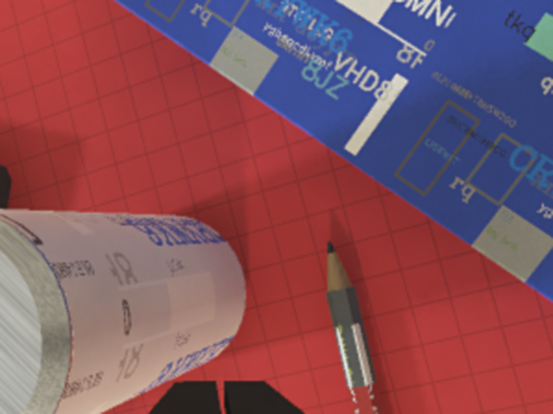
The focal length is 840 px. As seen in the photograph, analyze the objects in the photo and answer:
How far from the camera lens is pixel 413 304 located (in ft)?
0.894

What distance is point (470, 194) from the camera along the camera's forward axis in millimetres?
238

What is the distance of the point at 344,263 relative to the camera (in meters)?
0.278

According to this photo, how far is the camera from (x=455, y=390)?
0.882 feet

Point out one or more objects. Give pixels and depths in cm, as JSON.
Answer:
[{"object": "can", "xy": [32, 322], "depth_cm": 15.7}, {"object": "pencil", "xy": [359, 376], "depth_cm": 26.7}]

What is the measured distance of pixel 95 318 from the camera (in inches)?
6.69

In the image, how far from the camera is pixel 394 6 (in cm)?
24.4

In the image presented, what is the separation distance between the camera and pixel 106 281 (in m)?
0.180
